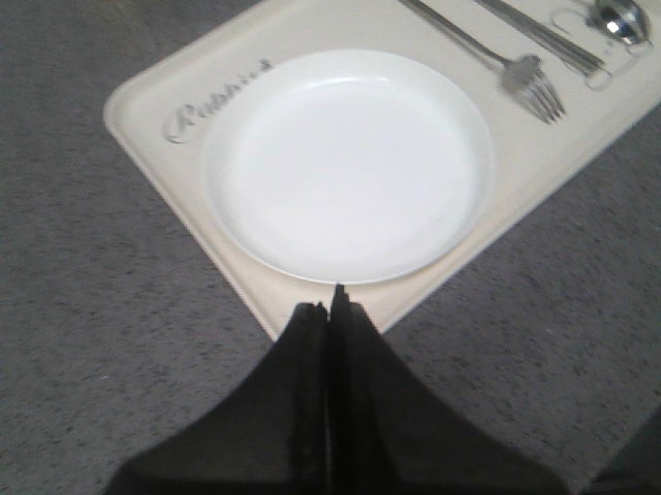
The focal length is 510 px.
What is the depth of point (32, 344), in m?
0.299
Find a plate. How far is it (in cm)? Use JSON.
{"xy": [349, 162], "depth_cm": 34.1}
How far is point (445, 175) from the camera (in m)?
0.326
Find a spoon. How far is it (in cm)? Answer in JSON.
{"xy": [621, 20], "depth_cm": 38.0}
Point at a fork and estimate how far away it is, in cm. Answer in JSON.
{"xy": [529, 85], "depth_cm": 35.6}
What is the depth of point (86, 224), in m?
0.340
